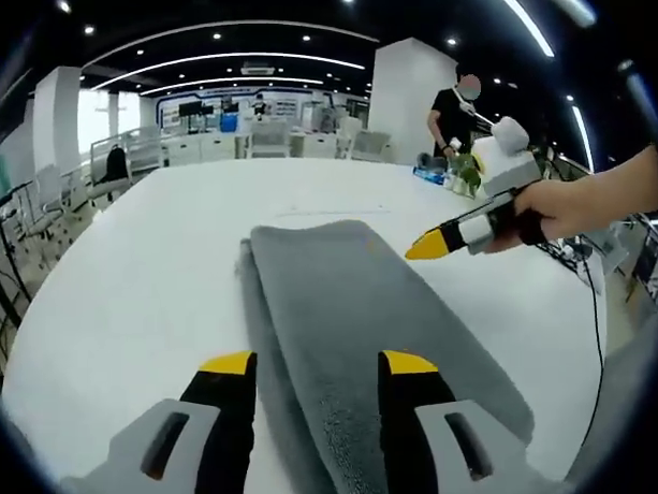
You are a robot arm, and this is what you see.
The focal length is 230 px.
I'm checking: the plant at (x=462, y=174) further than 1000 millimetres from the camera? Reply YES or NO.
NO
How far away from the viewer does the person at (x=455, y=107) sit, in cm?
about 126.9 centimetres
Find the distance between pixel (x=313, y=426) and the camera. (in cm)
about 10.9 centimetres
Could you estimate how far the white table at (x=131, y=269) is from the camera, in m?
about 0.221 metres
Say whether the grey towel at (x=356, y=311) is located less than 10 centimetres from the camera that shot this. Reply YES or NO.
NO
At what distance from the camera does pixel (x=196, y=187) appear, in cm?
about 51.4 centimetres
